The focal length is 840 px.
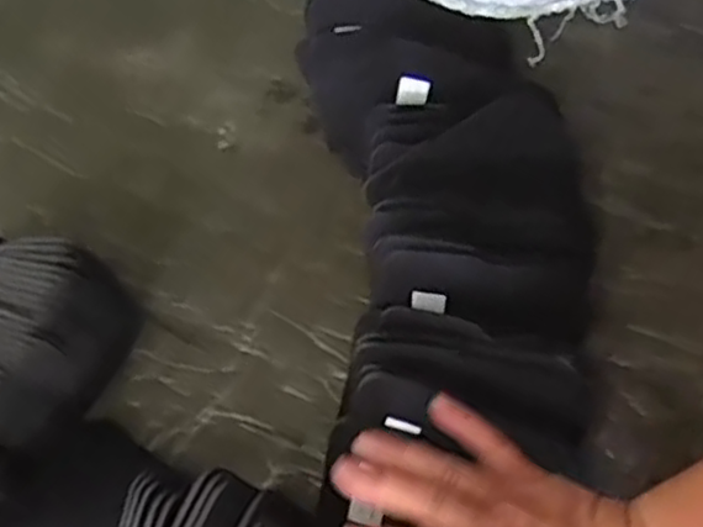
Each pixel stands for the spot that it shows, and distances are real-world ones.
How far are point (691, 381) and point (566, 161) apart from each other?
166mm

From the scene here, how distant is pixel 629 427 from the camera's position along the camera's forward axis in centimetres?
54.4

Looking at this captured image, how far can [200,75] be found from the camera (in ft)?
2.266

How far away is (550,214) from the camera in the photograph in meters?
0.542

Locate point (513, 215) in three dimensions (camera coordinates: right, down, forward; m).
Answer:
(0.105, -0.031, 0.535)

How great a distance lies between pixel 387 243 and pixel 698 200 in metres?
0.248

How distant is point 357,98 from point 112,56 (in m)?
0.231

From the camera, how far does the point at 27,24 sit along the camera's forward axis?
0.727 m

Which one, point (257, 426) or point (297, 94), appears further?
point (297, 94)

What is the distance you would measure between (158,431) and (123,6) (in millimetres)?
375

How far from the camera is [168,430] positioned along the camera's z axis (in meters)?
0.571

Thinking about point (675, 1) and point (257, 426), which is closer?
point (257, 426)

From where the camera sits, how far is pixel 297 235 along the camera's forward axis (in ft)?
2.066

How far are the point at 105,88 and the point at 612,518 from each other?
1.691 feet

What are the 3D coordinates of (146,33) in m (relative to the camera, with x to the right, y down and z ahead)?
(-0.175, -0.196, 0.711)

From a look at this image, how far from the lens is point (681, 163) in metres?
0.617

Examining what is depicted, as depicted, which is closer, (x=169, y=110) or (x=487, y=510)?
(x=487, y=510)

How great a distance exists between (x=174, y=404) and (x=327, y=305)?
0.124 meters

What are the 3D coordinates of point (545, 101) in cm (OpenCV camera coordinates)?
(13.9, -11.6, 58.7)

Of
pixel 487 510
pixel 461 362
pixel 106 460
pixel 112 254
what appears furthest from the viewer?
pixel 112 254

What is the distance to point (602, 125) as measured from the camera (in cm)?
63.0

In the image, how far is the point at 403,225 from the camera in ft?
1.726

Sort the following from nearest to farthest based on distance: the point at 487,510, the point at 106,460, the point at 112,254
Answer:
the point at 487,510
the point at 106,460
the point at 112,254
